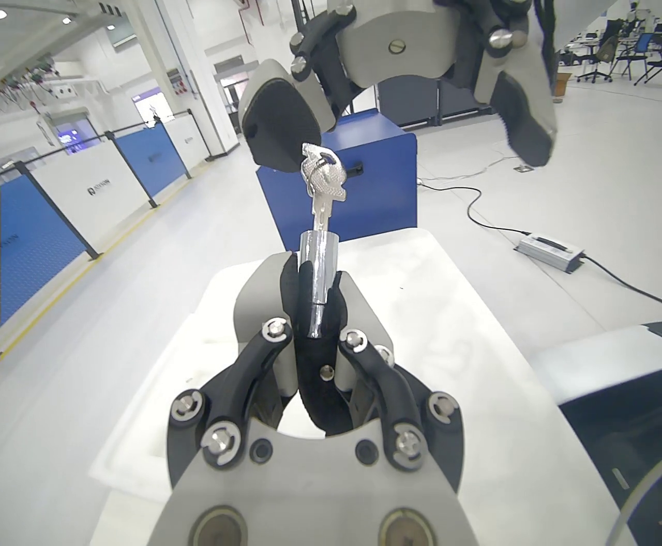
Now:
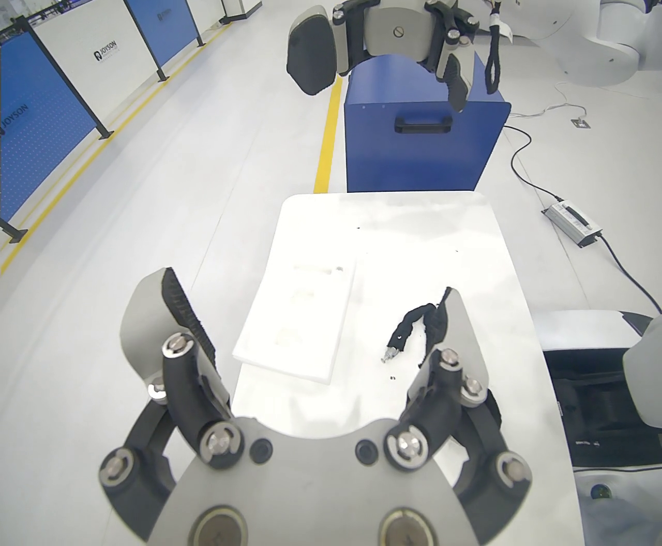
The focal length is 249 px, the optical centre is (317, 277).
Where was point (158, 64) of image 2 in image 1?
[149, 195]
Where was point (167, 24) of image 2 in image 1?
[158, 164]
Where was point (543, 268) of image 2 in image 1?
[538, 304]
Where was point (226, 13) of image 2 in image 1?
[210, 153]
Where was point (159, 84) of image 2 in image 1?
[150, 211]
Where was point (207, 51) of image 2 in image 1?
[194, 183]
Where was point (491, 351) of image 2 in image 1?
[475, 415]
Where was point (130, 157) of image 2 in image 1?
[113, 272]
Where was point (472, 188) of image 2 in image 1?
[414, 225]
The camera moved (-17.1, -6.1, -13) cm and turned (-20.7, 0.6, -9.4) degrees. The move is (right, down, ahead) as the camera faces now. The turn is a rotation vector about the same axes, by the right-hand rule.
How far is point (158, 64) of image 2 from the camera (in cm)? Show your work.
In image 1: (149, 195)
Lens distortion: too large to triangulate
Depth ~ 330.1 cm
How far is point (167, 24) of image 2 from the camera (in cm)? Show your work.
In image 1: (158, 164)
Lens distortion: too large to triangulate
Depth ~ 330.8 cm
